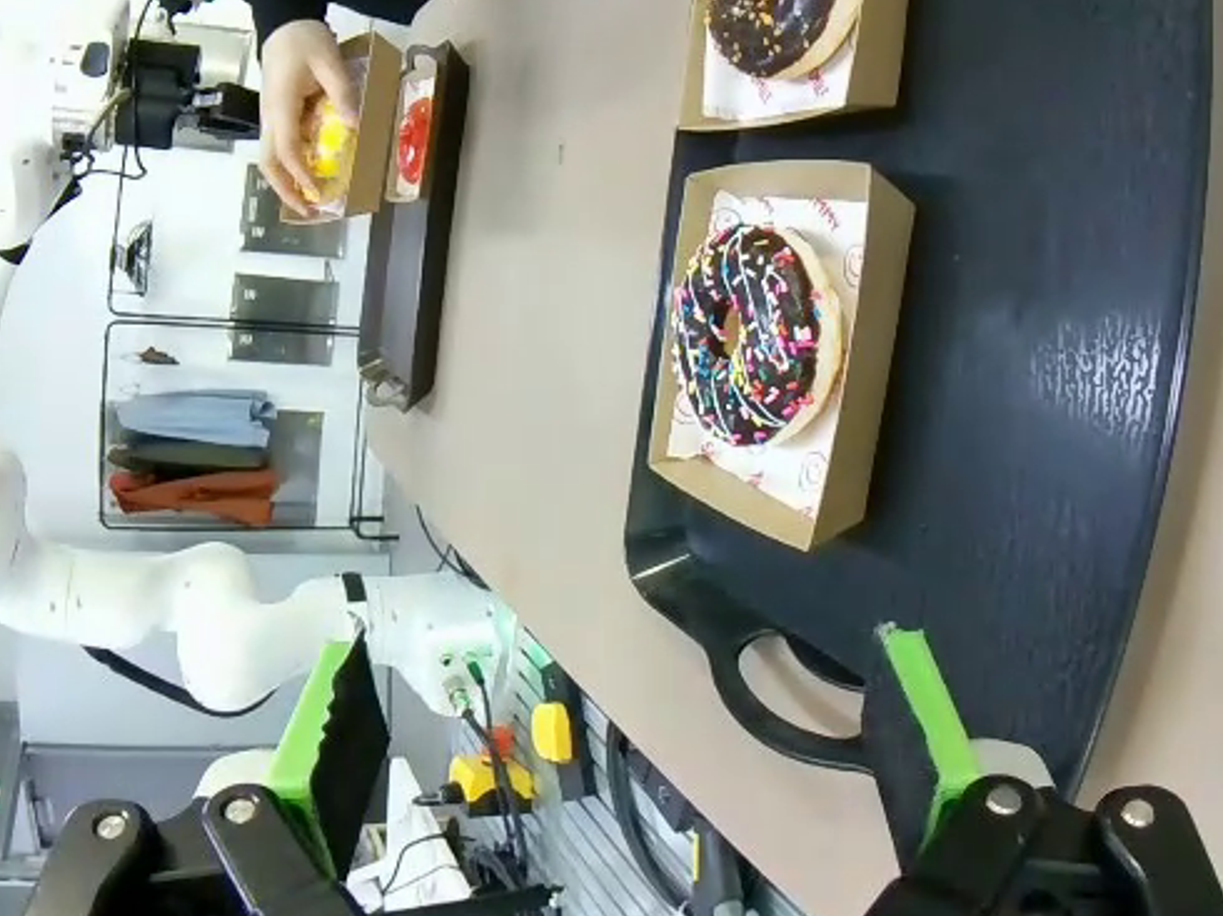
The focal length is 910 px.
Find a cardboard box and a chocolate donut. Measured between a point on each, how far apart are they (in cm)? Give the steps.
Cardboard box: pixel (789, 178), depth ≈ 35.0 cm
Chocolate donut: pixel (757, 390), depth ≈ 35.4 cm
Gap in the image plane ≈ 8.6 cm
Depth gap = 35.4 - 35.0 = 0.4 cm
Total distance = √(gap in the image plane² + depth gap²) = √(8.6² + 0.4²) = 8.6 cm
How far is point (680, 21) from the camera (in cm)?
49.6
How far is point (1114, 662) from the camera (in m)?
0.232
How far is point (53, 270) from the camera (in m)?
3.749
